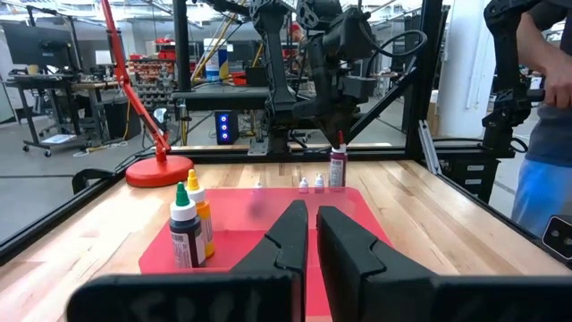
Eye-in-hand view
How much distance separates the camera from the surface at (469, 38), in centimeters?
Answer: 331.1 centimeters
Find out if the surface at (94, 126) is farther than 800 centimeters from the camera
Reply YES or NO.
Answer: NO
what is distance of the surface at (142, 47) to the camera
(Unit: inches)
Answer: 170.2 inches
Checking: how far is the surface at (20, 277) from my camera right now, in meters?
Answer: 0.386 meters
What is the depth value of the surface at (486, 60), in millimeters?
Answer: 3262 millimeters
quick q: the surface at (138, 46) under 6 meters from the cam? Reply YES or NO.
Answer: YES
